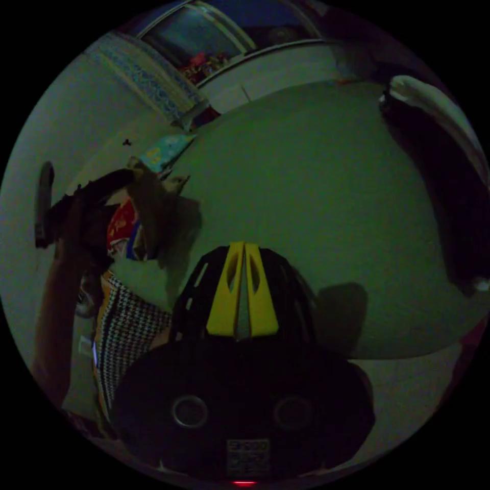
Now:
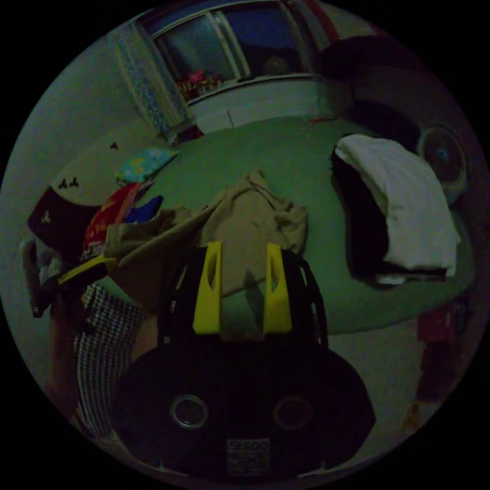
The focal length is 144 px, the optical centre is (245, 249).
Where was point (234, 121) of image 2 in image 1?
[250, 95]
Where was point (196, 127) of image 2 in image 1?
[210, 108]
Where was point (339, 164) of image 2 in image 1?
[400, 110]
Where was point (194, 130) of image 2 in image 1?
[209, 112]
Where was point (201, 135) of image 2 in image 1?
[218, 115]
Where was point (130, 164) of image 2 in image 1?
[145, 156]
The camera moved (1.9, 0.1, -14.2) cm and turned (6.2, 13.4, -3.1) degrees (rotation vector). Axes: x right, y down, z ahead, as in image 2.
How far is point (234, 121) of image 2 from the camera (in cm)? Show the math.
In image 1: (250, 95)
Lens distortion: too large to triangulate
Depth ≈ 138.6 cm
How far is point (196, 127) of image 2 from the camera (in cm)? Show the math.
In image 1: (210, 108)
Lens distortion: too large to triangulate
Depth ≈ 145.2 cm
